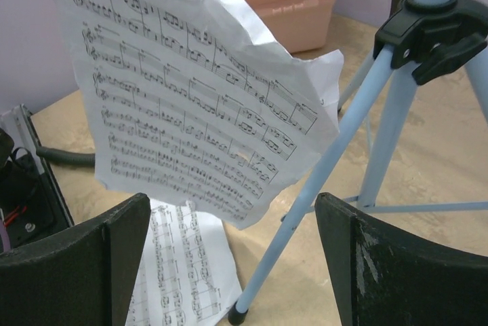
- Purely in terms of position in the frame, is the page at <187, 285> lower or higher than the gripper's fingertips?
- Lower
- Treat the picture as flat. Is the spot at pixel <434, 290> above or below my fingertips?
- Below
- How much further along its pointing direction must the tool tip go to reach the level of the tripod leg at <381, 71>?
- 7.9cm
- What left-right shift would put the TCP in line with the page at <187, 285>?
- Left 5.9cm
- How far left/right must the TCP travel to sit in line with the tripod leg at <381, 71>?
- Right 9.2cm
